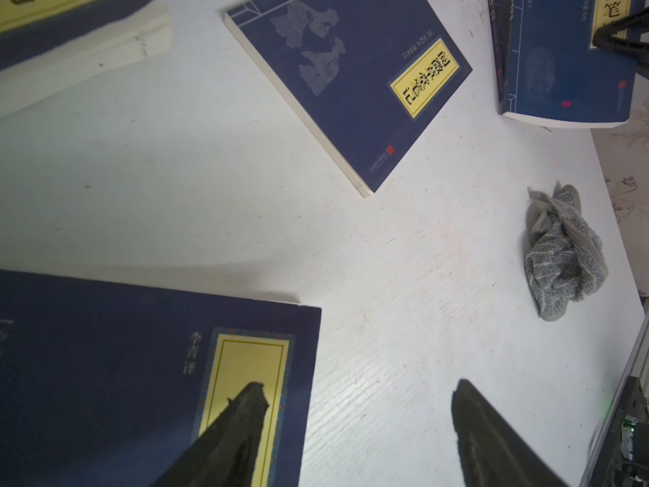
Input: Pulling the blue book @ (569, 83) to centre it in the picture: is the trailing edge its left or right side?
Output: right
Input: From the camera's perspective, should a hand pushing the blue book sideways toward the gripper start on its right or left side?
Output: right
